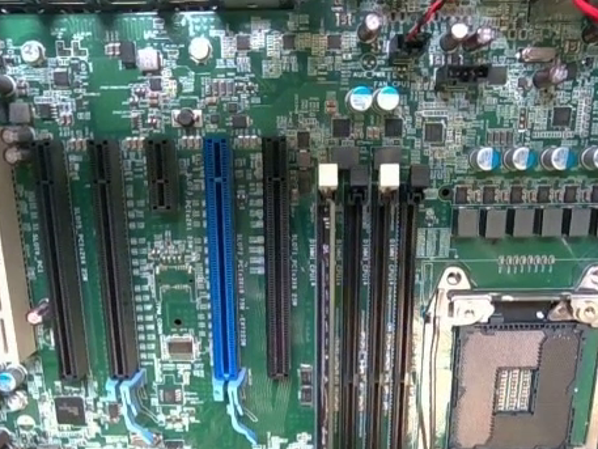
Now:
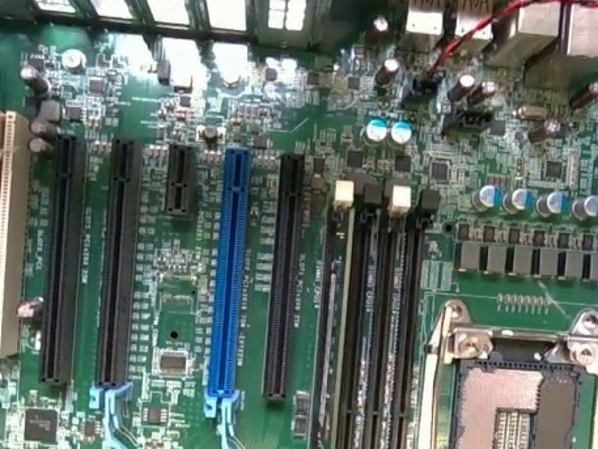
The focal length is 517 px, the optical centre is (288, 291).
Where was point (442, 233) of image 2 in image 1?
[439, 199]
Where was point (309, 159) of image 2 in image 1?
[293, 133]
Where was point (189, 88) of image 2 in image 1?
[157, 69]
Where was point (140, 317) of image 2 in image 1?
[143, 308]
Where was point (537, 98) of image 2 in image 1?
[544, 35]
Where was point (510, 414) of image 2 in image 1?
[512, 371]
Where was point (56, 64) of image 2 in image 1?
[16, 59]
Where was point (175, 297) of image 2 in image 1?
[174, 287]
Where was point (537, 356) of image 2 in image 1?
[539, 315]
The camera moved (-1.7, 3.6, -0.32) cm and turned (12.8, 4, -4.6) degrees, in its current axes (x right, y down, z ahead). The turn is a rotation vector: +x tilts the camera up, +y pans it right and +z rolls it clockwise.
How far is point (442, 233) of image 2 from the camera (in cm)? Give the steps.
In image 1: (439, 199)
Lens distortion: small
Corrected for the turn = (439, 199) rotated by (-12.8, -4, 4.6) degrees = (401, 327)
Parallax in y = 327 − 233 = 94 px
Pixels from centre = 327 − 291 = 36 px
Depth = (focal length × move down − pixels from centre × move ahead) / parallax = (517 × 3.6 − 36 × (-0.32)) / 94 = (1861.2 − (-11.52)) / 94 = 1872.72 / 94 = 19.9 cm
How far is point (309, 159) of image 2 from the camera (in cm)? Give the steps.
In image 1: (293, 133)
Lens distortion: small
Corrected for the turn = (293, 133) rotated by (-12.8, -4, 4.6) degrees = (265, 252)
Parallax in y = 252 − 159 = 93 px
Pixels from centre = 252 − 291 = -39 px
Depth = (focal length × move down − pixels from centre × move ahead) / parallax = (517 × 3.6 − (-39) × (-0.32)) / 93 = (1861.2 − 12.48) / 93 = 1848.72 / 93 = 19.9 cm
